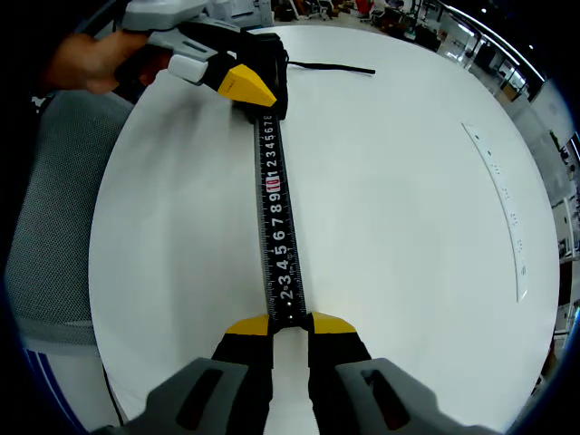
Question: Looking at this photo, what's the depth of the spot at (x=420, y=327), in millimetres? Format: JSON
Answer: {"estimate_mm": 114}

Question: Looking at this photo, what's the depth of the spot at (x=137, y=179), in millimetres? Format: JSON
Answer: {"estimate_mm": 166}

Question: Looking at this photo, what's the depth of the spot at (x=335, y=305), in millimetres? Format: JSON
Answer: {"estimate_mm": 125}

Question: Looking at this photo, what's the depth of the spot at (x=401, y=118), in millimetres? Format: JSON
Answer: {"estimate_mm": 179}

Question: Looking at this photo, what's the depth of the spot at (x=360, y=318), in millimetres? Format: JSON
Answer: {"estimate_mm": 121}

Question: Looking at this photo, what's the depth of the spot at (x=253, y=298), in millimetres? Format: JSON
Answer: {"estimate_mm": 129}

